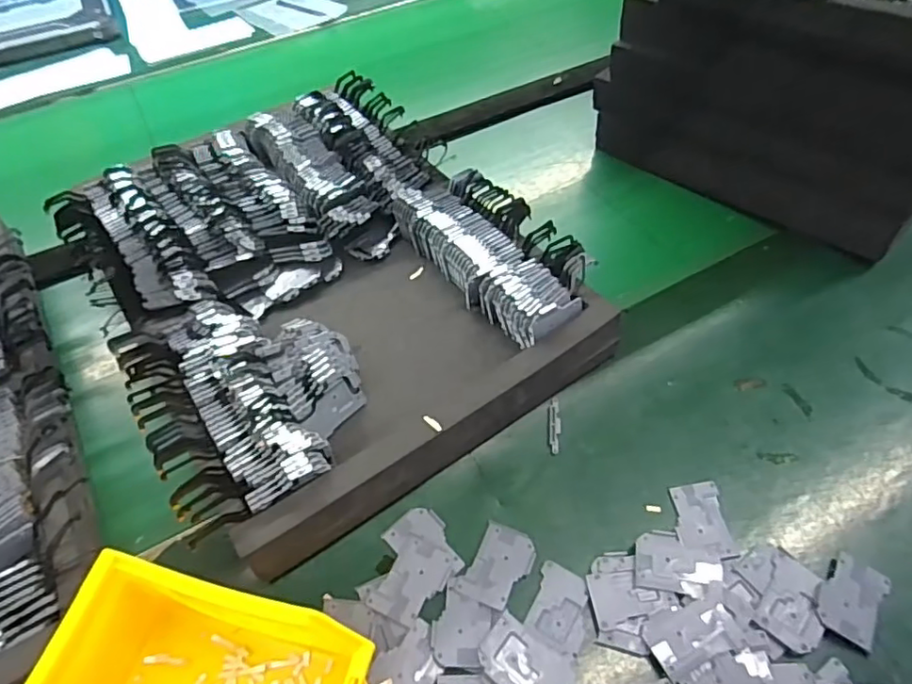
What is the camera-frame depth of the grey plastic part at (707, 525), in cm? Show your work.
Edge pixels: (696, 482), (721, 558)
True size across the line of sight ≈ 4.9 cm
Size in the image = √((721 - 696)² + (558 - 482)²) = 80 px
Focal length ≈ 590 px
Depth = focal length · true size / size in the image = 590 · 4.9 / 80 = 36.1 cm
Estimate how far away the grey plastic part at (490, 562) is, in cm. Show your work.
Edge pixels: (519, 531), (475, 600)
True size across the line of sight ≈ 4.9 cm
Size in the image = √((519 - 475)² + (600 - 531)²) = 82 px
Depth = focal length · true size / size in the image = 590 · 4.9 / 82 = 35.3 cm
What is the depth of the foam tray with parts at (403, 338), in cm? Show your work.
Edge pixels: (161, 478), (577, 240)
True size across the line of sight ≈ 38.6 cm
Size in the image = √((577 - 161)² + (478 - 240)²) = 479 px
Depth = focal length · true size / size in the image = 590 · 38.6 / 479 = 47.5 cm
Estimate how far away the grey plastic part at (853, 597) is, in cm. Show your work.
Edge pixels: (871, 567), (836, 634)
True size across the line of sight ≈ 4.2 cm
Size in the image = √((871 - 836)² + (634 - 567)²) = 76 px
Depth = focal length · true size / size in the image = 590 · 4.2 / 76 = 32.6 cm
